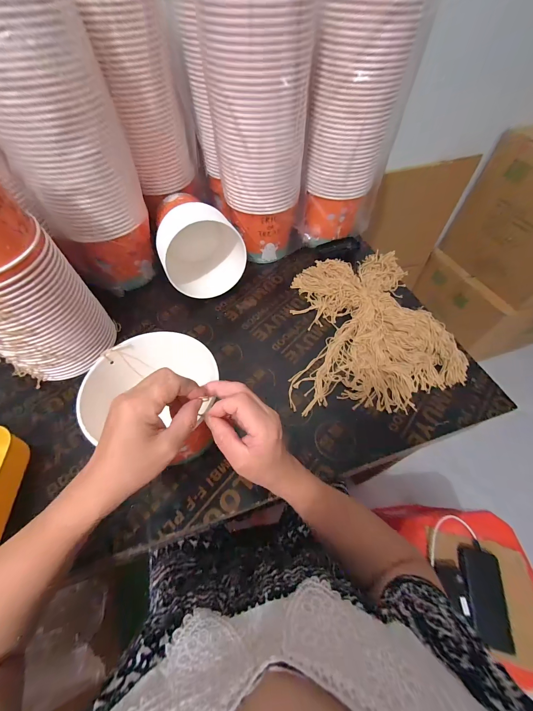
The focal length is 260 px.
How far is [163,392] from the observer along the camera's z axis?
0.24m

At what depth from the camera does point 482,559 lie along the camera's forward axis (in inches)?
22.92

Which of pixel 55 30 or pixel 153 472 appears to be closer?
pixel 153 472

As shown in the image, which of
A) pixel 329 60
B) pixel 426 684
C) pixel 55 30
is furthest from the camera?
pixel 329 60

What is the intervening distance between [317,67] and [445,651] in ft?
2.53

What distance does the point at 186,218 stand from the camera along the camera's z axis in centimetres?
52.0

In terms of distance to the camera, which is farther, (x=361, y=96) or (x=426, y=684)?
(x=361, y=96)

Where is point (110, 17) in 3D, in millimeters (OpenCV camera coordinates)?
(-229, -496, 388)

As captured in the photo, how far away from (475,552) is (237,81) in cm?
101.0

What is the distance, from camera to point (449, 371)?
1.561 feet

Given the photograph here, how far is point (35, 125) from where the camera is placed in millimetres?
358

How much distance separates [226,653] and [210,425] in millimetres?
180

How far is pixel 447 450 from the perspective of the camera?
4.162 ft

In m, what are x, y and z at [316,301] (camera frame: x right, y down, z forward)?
(0.111, -0.120, 0.589)

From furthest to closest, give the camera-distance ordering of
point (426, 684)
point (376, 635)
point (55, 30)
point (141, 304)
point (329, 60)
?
point (141, 304), point (329, 60), point (55, 30), point (376, 635), point (426, 684)

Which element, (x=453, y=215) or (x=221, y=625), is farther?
(x=453, y=215)

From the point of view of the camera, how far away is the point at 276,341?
0.53 meters

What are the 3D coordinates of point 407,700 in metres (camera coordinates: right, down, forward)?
(0.093, 0.226, 0.174)

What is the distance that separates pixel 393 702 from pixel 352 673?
0.087 feet

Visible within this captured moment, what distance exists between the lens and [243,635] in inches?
8.87

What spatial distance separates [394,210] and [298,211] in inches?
39.50

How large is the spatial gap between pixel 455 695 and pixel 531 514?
5.161 ft

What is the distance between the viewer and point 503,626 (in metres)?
0.53
